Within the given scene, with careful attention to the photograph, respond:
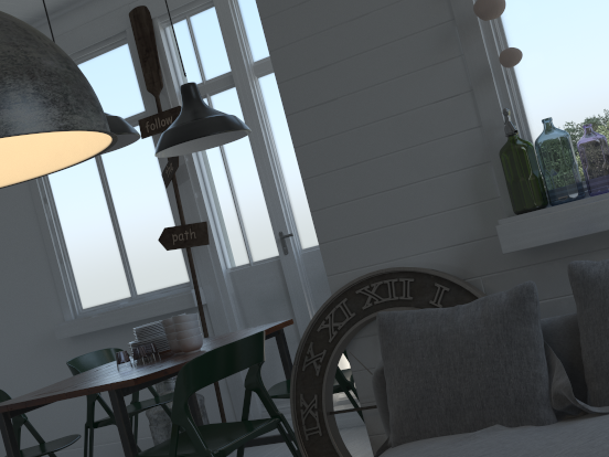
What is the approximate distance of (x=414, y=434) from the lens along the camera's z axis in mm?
3497

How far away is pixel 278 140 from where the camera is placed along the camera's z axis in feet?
23.6

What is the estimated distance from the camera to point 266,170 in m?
7.18

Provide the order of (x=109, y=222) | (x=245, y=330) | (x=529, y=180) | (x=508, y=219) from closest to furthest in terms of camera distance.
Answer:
(x=508, y=219) → (x=245, y=330) → (x=529, y=180) → (x=109, y=222)

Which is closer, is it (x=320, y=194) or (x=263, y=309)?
(x=320, y=194)

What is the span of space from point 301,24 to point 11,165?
2.48 m

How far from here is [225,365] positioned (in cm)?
423

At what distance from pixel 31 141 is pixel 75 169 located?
6272 mm

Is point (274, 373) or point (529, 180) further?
point (274, 373)

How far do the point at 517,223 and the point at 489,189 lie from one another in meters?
0.26

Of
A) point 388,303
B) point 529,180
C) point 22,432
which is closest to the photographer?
point 388,303

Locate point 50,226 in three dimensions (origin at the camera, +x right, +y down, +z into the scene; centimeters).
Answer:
(-216, -1, 827)

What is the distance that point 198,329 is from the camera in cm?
520

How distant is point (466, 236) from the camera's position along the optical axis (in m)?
4.07

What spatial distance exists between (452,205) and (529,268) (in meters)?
0.40

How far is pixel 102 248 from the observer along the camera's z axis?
8.10 m

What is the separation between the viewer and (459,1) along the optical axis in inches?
156

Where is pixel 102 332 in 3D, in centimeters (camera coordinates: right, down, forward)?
(-169, 87, 812)

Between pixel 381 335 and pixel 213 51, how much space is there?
4190 millimetres

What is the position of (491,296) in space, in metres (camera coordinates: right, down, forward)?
(0.67, 0.24, 3.52)

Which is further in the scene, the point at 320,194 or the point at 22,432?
the point at 22,432

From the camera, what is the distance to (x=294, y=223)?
720 cm

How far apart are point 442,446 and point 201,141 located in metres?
3.86
